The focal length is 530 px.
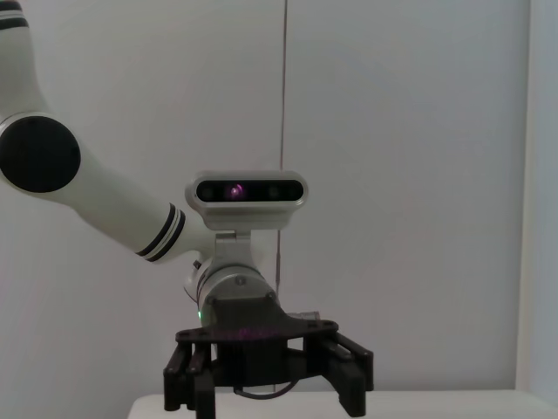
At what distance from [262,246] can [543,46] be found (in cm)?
44.9

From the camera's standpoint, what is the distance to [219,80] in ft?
2.14

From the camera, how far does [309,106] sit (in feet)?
2.21

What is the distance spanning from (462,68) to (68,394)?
64.6 centimetres

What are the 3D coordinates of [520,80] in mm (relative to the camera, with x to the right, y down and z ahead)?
(317, -175, 716)

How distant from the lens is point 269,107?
0.67 meters

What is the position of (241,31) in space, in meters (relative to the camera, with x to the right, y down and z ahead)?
(-0.054, -0.219, 0.650)

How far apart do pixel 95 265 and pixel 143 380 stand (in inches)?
6.04

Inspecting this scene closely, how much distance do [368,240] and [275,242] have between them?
0.13 meters

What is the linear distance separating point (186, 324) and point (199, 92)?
0.29 metres

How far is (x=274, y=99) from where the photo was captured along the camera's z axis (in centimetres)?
66.5

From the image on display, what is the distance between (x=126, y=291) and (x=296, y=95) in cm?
32.2

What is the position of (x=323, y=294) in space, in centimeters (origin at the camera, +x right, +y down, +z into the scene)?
(5.0, 11.0, 69.2)

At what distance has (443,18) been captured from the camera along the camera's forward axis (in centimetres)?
68.7

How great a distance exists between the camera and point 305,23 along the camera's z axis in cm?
66.0

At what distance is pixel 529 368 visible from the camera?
0.72 metres

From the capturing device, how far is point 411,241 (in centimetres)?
71.2

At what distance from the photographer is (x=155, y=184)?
2.129 ft
